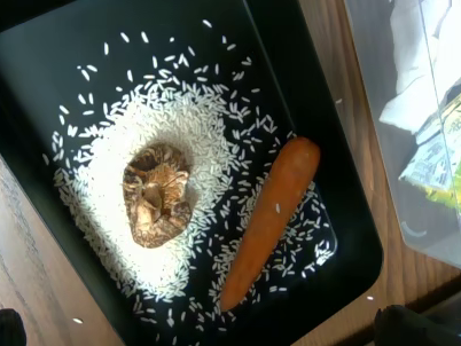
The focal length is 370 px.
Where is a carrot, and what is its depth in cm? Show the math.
Position in the image: (288, 179)
Endpoints: (223, 309), (308, 140)
Size in pixels = sqrt((308 - 223)^2 + (309 - 140)^2) = 189 px
Actual size ≈ 13.4 cm
Depth = focal length * actual size / size in pixels = 370 * 13.4 / 189 = 26.2 cm
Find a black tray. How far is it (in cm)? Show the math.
Position in the image: (258, 13)
Endpoints: (46, 222), (313, 48)
Size in pixels = sqrt((313 - 46)^2 + (222 - 48)^2) = 319 px
Actual size ≈ 19.7 cm
Depth = focal length * actual size / size in pixels = 370 * 19.7 / 319 = 22.8 cm
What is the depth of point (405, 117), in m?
0.27
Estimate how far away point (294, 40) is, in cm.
23.5
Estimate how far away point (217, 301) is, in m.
0.28
